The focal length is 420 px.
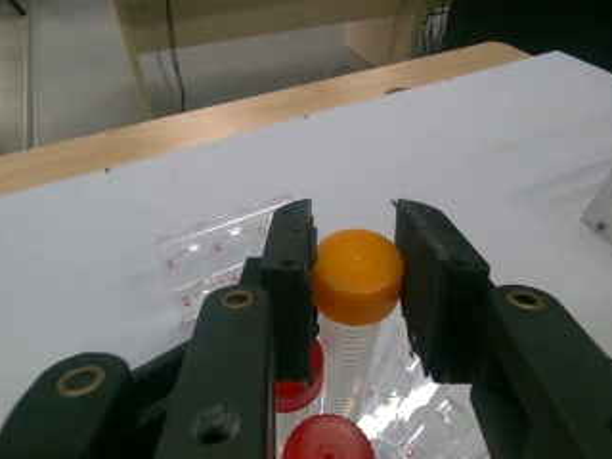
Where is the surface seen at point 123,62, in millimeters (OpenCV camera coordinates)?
(-936, -858, 2132)

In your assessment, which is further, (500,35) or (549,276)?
(500,35)

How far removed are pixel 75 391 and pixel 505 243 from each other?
1.020 feet

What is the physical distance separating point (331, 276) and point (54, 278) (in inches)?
10.19

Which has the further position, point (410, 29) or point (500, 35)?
point (410, 29)

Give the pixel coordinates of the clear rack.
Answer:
[215,255]

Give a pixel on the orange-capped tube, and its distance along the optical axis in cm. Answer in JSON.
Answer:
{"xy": [356, 316], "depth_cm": 9.7}

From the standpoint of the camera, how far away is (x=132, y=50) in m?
1.393

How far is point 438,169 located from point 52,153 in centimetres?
37.9

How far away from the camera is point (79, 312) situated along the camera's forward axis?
0.867 ft

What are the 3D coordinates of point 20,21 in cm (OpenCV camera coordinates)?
(-176.5, -128.2, 256.9)

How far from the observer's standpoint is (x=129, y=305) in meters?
0.269

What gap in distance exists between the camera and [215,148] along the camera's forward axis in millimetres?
395

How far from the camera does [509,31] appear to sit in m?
1.196

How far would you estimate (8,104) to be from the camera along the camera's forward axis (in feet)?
5.988

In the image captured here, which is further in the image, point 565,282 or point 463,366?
point 565,282

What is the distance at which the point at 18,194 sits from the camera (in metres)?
0.346

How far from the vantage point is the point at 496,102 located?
1.521ft

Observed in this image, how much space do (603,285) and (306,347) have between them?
285 mm
